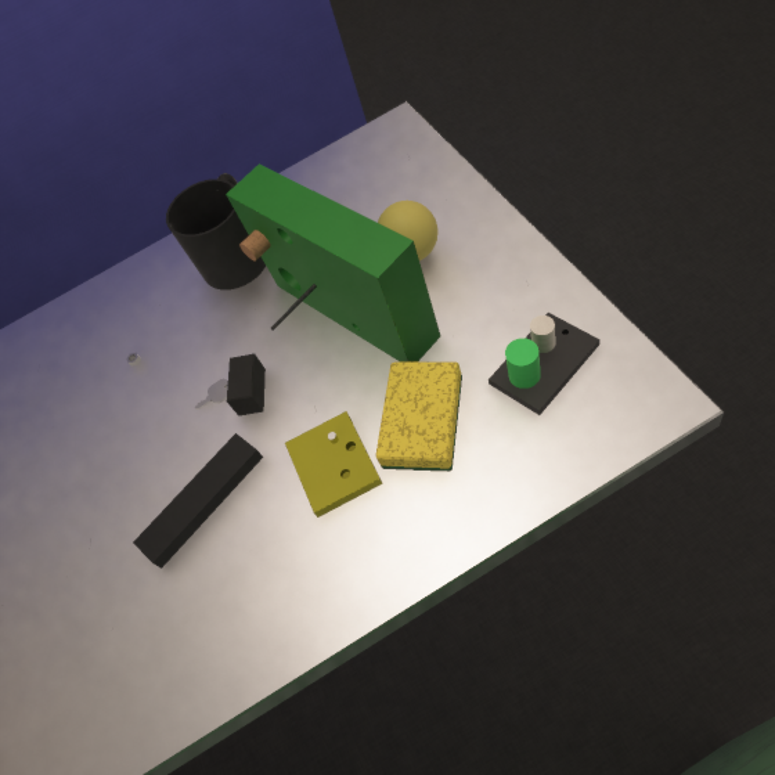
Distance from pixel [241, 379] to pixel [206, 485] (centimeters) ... 11
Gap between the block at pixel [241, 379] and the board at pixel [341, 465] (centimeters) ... 5
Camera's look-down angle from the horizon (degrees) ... 56
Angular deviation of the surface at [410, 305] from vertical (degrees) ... 0
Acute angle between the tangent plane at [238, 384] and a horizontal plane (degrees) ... 0
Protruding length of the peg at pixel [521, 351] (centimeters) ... 4
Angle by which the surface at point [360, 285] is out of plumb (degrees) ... 0
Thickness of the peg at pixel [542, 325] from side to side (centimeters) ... 2
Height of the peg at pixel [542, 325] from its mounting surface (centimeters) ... 3
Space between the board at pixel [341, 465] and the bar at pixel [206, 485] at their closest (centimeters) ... 3
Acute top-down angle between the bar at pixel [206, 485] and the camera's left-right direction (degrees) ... 49
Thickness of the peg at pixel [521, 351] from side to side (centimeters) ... 3
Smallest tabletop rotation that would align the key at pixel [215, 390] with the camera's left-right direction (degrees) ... 34
